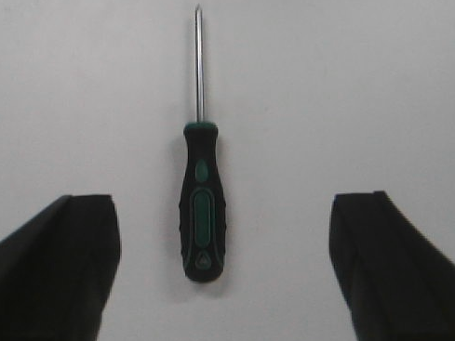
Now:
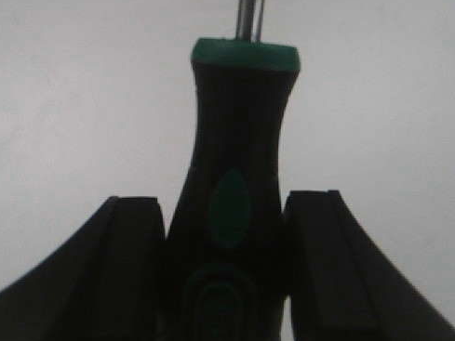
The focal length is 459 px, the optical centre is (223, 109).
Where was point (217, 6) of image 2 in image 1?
out of view
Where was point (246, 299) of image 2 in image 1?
moved
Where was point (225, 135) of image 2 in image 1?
moved
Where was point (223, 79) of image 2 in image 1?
moved
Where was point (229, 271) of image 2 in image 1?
moved
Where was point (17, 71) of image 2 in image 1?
out of view
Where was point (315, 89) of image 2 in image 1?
out of view
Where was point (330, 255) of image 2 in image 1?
on the gripper
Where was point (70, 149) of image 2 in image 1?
[165, 31]
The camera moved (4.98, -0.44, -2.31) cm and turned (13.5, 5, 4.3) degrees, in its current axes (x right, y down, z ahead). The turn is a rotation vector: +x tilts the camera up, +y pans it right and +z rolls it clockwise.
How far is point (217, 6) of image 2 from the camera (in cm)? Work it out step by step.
Match in image 1: out of view, so can't triangulate
Depth by eye ≈ 49.0 cm
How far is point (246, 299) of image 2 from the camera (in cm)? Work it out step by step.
Match in image 1: it moved, so can't triangulate
Depth by eye ≈ 9.8 cm
